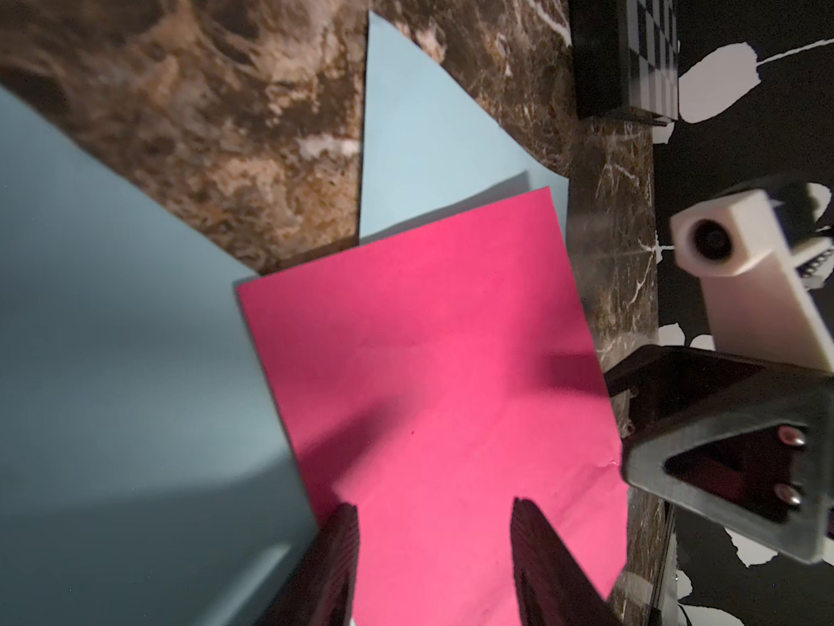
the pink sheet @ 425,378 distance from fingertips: 4 cm.
